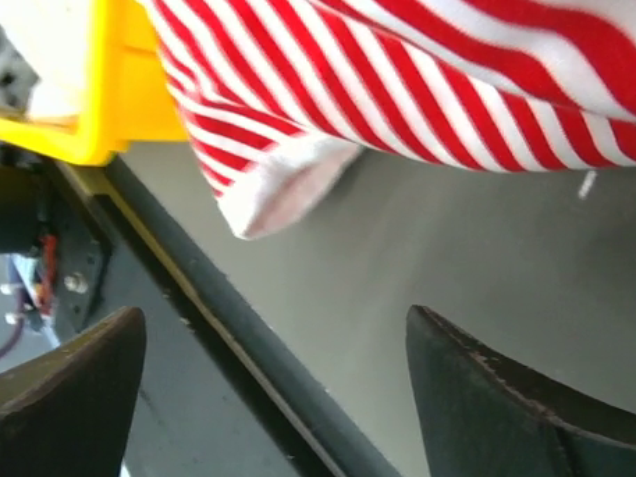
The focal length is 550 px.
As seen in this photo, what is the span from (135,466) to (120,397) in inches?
8.95

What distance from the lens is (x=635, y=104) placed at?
8.9 cm

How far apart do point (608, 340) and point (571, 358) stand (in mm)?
12

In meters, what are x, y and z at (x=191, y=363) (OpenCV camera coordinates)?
(-0.065, 0.065, 0.277)

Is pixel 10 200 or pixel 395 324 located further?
pixel 10 200

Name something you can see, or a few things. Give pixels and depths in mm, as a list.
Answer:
- striped hem (429, 29): 90 mm

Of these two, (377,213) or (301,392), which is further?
(301,392)

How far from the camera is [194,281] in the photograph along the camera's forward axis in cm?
30.3

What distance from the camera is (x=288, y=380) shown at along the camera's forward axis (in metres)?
0.25

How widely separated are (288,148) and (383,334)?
7.7 centimetres

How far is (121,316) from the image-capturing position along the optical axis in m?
0.13

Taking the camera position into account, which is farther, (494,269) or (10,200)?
(10,200)

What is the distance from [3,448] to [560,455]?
73 millimetres

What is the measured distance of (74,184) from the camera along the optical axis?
0.36m

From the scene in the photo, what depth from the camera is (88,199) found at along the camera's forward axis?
35.1cm

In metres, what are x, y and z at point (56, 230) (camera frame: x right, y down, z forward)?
(-0.182, -0.006, 0.368)

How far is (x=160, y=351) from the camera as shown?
0.30 meters

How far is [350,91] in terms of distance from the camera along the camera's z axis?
0.12 meters
